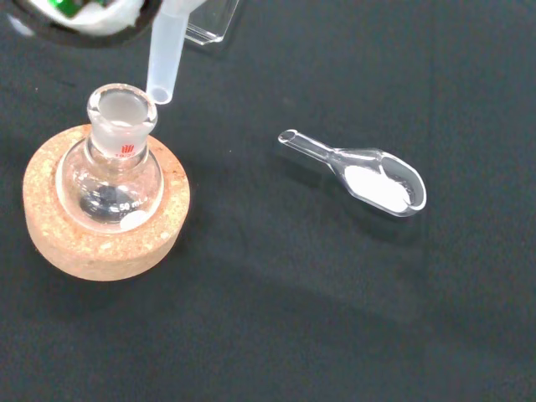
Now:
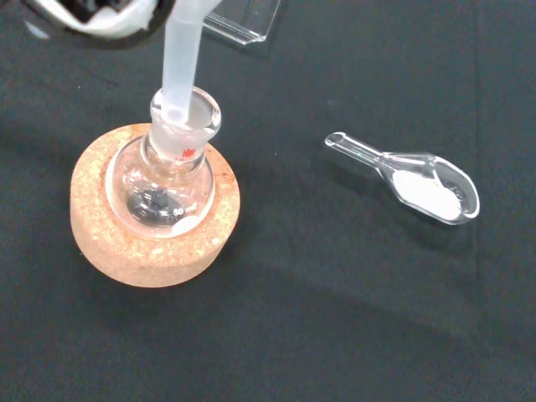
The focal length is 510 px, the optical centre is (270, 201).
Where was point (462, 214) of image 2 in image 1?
[409, 207]
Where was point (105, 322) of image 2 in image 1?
[58, 314]
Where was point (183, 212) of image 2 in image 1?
[130, 207]
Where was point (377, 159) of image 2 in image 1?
[327, 155]
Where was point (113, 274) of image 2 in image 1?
[66, 268]
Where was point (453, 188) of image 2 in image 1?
[402, 182]
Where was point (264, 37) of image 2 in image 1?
[221, 37]
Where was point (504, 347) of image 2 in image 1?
[447, 332]
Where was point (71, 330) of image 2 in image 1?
[25, 322]
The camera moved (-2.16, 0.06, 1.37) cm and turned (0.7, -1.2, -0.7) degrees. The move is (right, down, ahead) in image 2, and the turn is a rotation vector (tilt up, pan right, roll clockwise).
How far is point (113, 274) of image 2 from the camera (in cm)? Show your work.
Match in image 1: (66, 268)
Lens distortion: small
Corrected for the turn = (66, 268) rotated by (-0.7, 1.2, 0.7) degrees = (77, 271)
Disparity in x = 77 − 113 = -36 px
Pixels from centre = 77 − 270 = -193 px
Depth = (focal length × move right − pixels from centre × move ahead) / disparity = (510 × (-2.16) − (-193) × 1.37) / (-36) = (-1101.6 − (-264.41)) / (-36) = -837.19 / (-36) = 23.3 cm
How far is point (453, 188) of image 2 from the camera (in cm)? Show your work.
Match in image 1: (402, 182)
Lens distortion: small
Corrected for the turn = (402, 182) rotated by (-0.7, 1.2, 0.7) degrees = (414, 190)
Disparity in x = 414 − 453 = -39 px
Pixels from centre = 414 − 270 = 144 px
Depth = (focal length × move right − pixels from centre × move ahead) / disparity = (510 × (-2.16) − 144 × 1.37) / (-39) = (-1101.6 − 197.28) / (-39) = -1298.88 / (-39) = 33.3 cm
